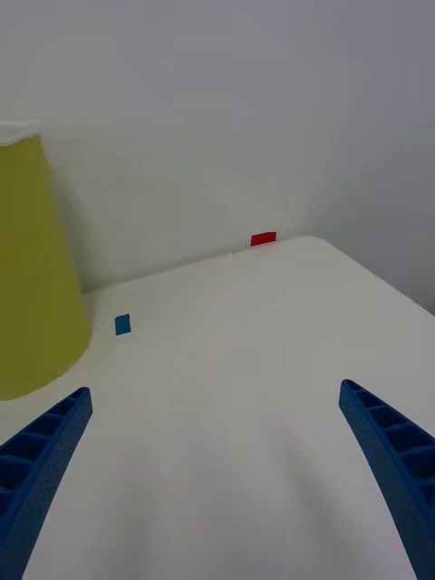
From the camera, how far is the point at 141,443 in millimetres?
299

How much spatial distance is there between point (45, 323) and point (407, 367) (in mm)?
349

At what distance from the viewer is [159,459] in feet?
0.934

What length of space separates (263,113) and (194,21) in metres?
0.133

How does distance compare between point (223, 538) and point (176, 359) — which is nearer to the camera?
point (223, 538)

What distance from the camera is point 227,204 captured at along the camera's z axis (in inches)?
20.45

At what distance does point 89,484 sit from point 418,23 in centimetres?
64.7

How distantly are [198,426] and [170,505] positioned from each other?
6.7 cm

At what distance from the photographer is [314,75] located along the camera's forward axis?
45.9cm

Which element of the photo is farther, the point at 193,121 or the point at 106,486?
the point at 193,121

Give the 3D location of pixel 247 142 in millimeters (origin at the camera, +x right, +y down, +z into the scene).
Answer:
(43, -201, 480)

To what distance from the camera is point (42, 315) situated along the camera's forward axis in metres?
0.335

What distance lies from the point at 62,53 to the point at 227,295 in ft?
1.058

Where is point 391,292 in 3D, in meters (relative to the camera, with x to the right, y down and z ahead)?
(0.216, 0.002, 0.435)

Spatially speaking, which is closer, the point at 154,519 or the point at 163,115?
the point at 154,519

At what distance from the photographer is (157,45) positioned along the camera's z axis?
387 millimetres

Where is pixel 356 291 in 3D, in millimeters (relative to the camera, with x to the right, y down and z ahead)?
(176, 1, 445)

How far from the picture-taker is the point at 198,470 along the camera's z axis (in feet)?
0.900

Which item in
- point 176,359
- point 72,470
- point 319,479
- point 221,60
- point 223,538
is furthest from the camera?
point 221,60

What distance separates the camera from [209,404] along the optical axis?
0.325 m

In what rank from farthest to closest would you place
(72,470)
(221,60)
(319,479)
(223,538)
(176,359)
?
1. (221,60)
2. (176,359)
3. (72,470)
4. (319,479)
5. (223,538)

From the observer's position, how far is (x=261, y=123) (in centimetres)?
47.2

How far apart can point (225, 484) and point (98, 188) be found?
0.364m
